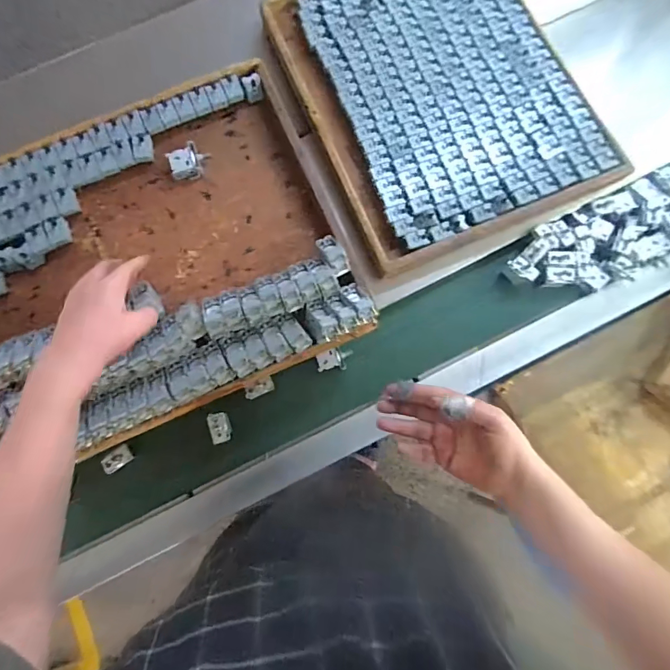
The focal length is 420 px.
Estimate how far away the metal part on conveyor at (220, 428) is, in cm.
59.3
